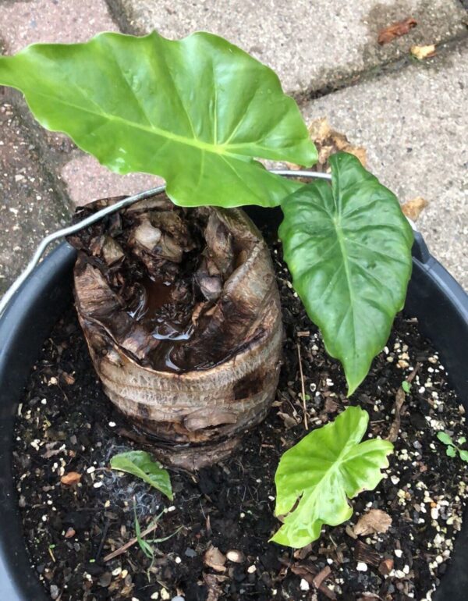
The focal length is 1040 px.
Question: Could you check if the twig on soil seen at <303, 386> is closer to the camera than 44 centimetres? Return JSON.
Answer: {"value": false}

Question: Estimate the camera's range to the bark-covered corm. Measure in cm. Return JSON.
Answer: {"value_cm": 60.9}

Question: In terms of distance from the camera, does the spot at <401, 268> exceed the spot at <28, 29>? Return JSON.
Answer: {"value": false}

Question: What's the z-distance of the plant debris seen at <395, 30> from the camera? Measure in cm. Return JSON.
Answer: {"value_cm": 87.7}

